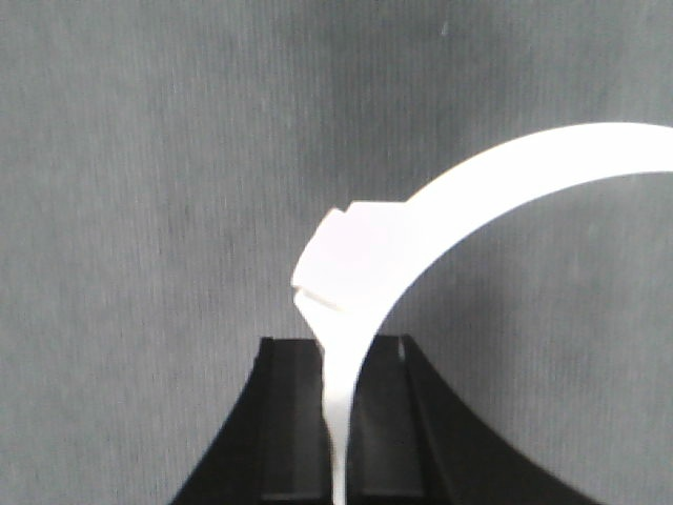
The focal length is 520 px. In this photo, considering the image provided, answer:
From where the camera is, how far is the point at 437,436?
0.08 meters

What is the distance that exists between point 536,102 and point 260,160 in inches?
4.29

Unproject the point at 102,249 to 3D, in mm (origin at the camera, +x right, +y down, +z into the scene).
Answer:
(-101, 6, 226)

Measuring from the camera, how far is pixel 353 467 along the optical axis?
82 mm

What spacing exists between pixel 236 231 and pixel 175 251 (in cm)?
2.9

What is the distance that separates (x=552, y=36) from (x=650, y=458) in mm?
167

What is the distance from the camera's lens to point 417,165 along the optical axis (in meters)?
0.20

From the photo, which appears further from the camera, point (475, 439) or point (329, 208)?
point (329, 208)

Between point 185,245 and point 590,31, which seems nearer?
point 590,31

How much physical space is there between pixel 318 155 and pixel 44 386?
0.16 m

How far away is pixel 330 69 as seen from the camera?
0.669 feet

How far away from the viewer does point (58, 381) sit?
0.24 m

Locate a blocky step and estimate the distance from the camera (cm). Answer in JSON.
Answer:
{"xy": [343, 258], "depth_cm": 9.9}

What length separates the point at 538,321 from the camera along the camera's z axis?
202 millimetres

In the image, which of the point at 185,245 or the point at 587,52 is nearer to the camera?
the point at 587,52

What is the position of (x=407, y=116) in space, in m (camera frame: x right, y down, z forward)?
(0.028, -0.047, 0.202)

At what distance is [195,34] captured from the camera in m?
0.21

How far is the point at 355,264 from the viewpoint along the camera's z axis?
0.318ft
